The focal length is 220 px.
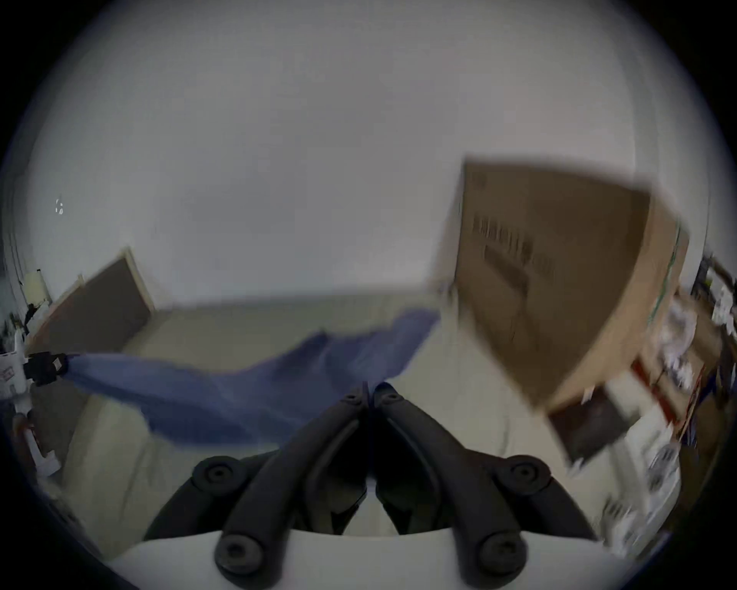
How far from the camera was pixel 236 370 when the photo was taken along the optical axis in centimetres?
47.7

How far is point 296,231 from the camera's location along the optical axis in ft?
2.277

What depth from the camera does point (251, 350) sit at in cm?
54.3

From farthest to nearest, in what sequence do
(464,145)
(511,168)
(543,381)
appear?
(464,145) > (511,168) > (543,381)

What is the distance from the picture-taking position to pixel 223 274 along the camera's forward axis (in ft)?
2.479

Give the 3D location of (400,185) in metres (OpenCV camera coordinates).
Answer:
(0.102, -0.350, 0.633)

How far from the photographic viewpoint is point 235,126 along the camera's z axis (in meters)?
0.472

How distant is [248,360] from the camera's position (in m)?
0.511

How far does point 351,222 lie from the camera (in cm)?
69.5

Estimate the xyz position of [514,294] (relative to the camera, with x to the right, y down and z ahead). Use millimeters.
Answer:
(342, -3, 437)

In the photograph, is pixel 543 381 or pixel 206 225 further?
pixel 206 225

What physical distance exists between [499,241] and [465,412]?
412mm

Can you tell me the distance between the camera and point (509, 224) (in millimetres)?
425

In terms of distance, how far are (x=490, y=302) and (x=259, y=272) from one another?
79.6 centimetres

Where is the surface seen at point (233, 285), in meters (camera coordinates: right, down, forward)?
(-0.552, -0.039, 0.788)

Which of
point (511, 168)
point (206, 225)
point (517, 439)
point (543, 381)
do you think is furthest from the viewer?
point (206, 225)

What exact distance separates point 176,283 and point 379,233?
3.091 feet

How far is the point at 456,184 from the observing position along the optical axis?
0.634 m

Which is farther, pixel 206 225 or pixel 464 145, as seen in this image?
pixel 206 225

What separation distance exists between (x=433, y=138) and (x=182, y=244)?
3.313 ft

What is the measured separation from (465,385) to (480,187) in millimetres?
530

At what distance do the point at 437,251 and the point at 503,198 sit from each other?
0.353 metres

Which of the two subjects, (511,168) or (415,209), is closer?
(511,168)
